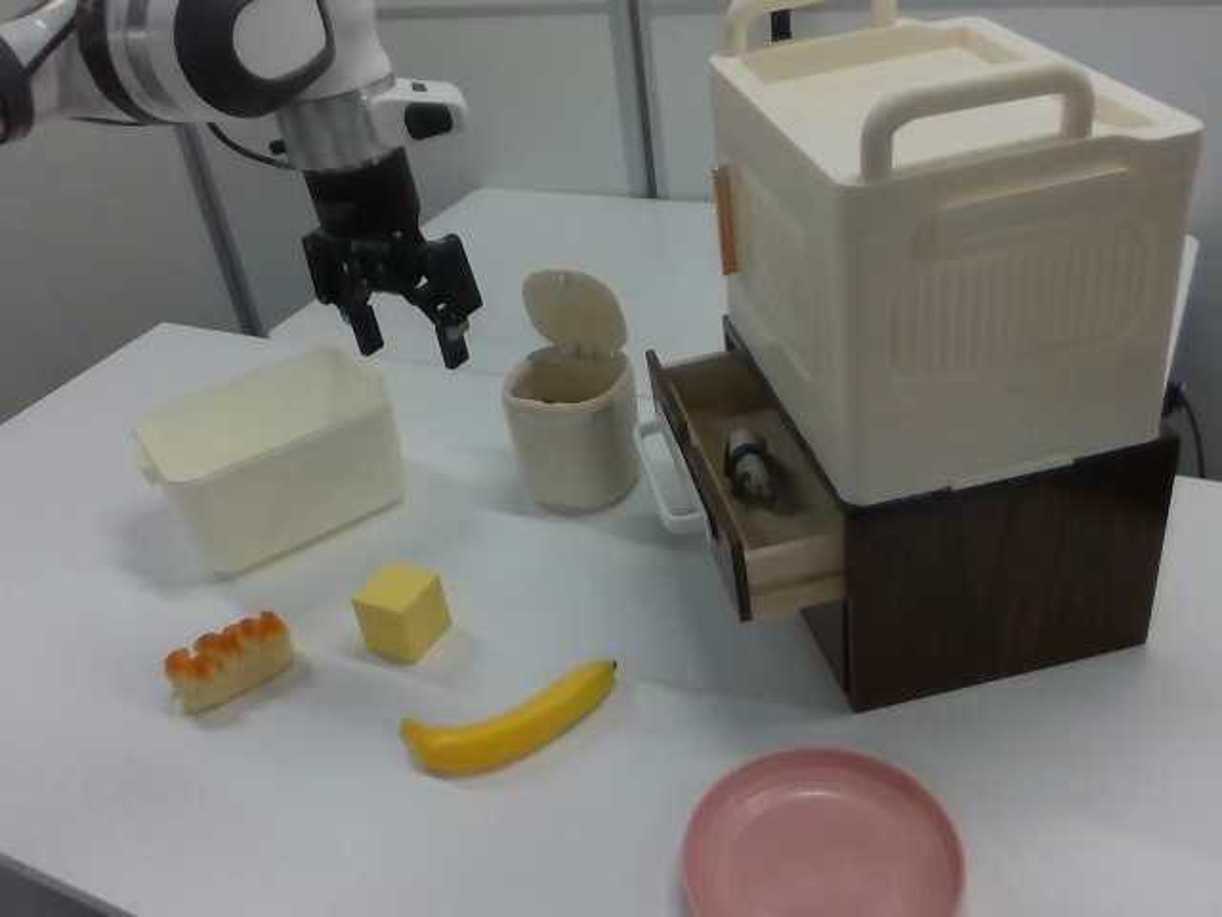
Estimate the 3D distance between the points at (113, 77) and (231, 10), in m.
0.10
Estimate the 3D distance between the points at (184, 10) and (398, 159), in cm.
19.2
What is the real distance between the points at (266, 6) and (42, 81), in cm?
15.0
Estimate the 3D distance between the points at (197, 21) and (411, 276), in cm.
24.1
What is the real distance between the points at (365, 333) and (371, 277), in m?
0.07
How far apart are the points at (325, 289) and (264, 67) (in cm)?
24.3
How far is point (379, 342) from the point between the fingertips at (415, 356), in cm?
4.5
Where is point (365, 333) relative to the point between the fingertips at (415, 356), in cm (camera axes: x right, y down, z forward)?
-4.2, -2.0, 1.2
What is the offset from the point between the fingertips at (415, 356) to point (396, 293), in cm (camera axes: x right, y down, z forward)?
-0.7, -4.4, -4.3
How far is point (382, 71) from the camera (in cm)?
79.4
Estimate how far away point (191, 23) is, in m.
0.67
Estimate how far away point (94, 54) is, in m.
0.71
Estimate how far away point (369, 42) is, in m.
0.78
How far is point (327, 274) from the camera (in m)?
0.91
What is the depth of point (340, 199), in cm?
81.7
